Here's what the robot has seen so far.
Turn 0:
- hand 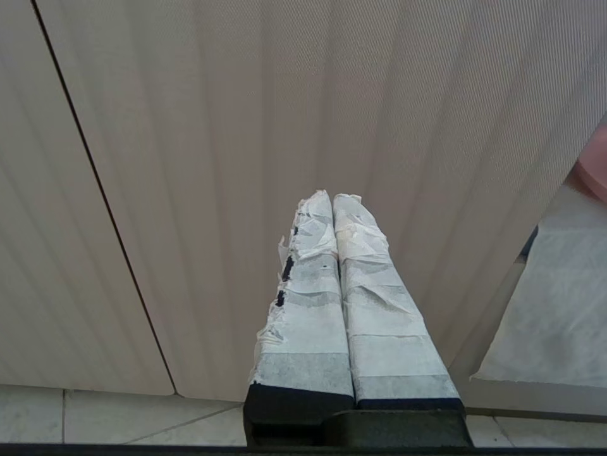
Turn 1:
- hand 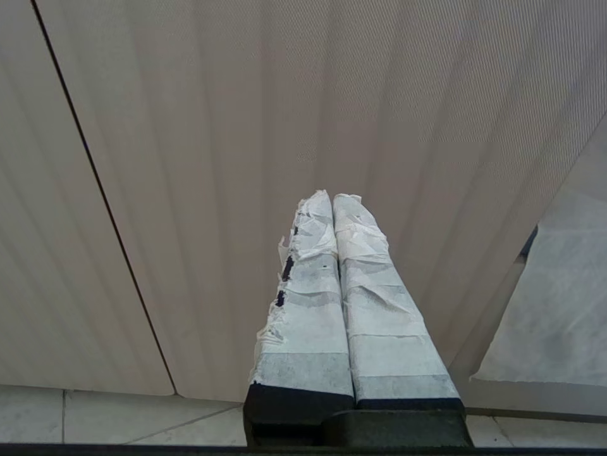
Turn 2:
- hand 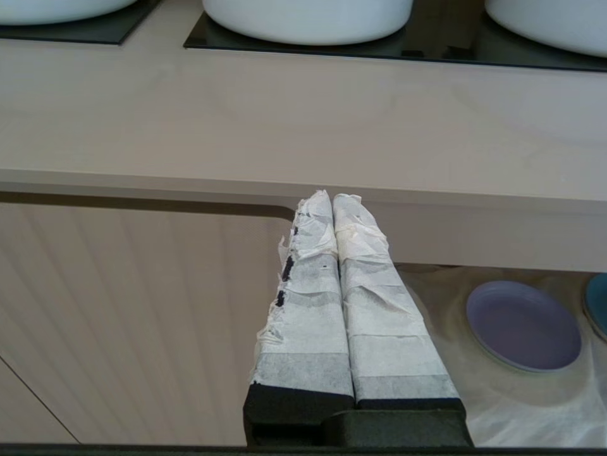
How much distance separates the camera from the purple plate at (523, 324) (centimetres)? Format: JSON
{"value_cm": 76.5}
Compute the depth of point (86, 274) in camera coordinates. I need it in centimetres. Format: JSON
{"value_cm": 43.2}
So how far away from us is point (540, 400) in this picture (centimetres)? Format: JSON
{"value_cm": 66.9}
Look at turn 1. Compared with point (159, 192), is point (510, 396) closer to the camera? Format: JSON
{"value": false}
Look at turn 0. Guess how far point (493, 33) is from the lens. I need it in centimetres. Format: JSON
{"value_cm": 27.8}
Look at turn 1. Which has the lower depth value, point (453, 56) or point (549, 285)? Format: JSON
{"value": "point (453, 56)"}
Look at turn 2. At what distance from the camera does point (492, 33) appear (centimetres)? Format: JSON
{"value_cm": 65.0}
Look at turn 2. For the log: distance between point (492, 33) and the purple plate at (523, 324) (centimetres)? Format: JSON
{"value_cm": 50.9}
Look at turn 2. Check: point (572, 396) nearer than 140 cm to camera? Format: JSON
{"value": true}
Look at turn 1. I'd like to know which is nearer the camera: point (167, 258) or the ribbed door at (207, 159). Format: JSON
{"value": "ribbed door at (207, 159)"}
